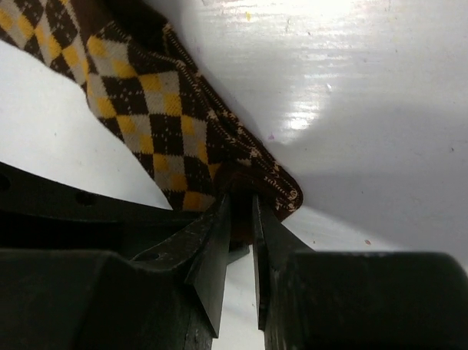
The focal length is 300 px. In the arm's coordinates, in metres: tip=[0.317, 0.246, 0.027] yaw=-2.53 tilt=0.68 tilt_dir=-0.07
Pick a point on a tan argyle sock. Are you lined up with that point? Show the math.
Tan argyle sock: at (91, 31)
Going straight down, the gripper lands at: (244, 198)
Offset right in the image ≈ -0.084 m
Offset up in the image ≈ 0.076 m
Image right, in the arm's axes = (cos(yaw), sin(yaw)) = (cos(-2.53), sin(-2.53)) = (-0.819, -0.574)
Image up, in the arm's axes = (-sin(yaw), cos(yaw)) = (0.574, -0.819)
Move = offset right * image right + offset up * image up = -0.084 * (-0.819, -0.574) + 0.076 * (0.574, -0.819) = (0.112, -0.014) m
New position = tip + move = (0.317, 0.246) + (0.112, -0.014) = (0.429, 0.232) m
Length of the move = sqrt(0.112^2 + (-0.014)^2) = 0.113 m
Lined up (within 0.02 m)? 0.113 >= 0.02, so no
